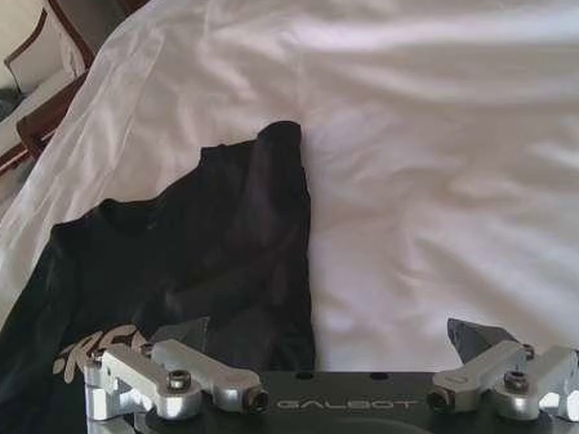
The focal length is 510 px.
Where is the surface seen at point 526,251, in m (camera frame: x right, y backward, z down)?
(0.131, -0.274, 0.019)

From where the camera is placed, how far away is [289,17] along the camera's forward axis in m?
0.68

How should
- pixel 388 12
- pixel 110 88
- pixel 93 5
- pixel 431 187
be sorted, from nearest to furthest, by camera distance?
pixel 431 187
pixel 388 12
pixel 110 88
pixel 93 5

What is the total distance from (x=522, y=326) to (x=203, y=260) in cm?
28.3

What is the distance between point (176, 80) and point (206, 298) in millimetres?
552

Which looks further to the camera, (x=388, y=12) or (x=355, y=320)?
(x=388, y=12)

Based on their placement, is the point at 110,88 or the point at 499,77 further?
the point at 110,88

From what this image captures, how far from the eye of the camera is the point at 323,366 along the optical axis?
0.31 m

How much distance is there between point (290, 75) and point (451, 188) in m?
0.31

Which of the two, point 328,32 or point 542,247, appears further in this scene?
point 328,32

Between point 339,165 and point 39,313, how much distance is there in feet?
1.18

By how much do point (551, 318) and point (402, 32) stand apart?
1.125 feet

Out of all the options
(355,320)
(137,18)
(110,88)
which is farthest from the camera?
(137,18)

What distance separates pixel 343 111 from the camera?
488 mm

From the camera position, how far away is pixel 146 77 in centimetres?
93.3

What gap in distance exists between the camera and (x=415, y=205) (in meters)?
0.35

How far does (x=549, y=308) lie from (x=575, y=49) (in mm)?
212

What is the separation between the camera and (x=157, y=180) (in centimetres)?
62.8

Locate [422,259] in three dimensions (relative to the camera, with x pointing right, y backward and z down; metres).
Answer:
(0.085, -0.319, 0.027)

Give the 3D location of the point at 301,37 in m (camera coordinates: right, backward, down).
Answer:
(0.015, -0.635, -0.227)

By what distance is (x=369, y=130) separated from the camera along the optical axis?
446mm

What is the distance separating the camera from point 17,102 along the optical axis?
359.5cm

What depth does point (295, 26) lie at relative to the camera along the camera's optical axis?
2.152 ft
